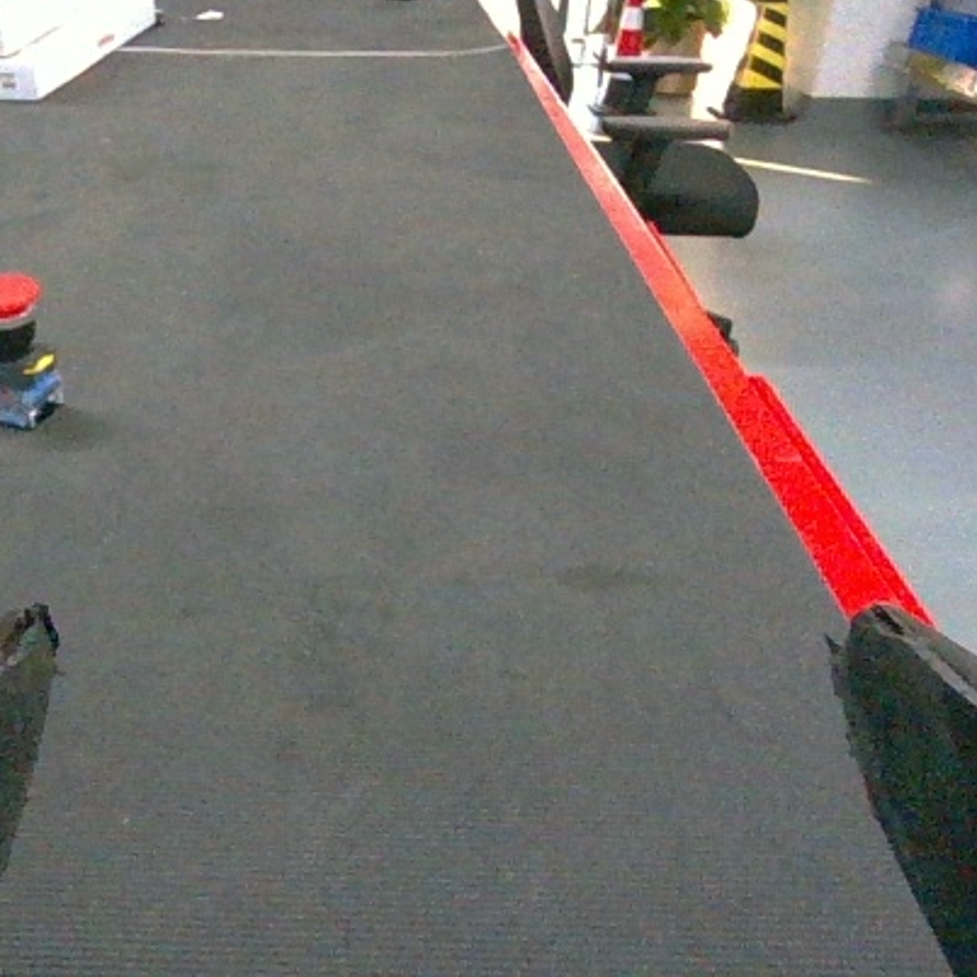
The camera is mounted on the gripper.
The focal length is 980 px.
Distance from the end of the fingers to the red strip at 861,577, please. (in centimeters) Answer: 41.4
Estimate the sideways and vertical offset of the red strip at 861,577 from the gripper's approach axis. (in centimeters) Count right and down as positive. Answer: [22.1, 21.8]
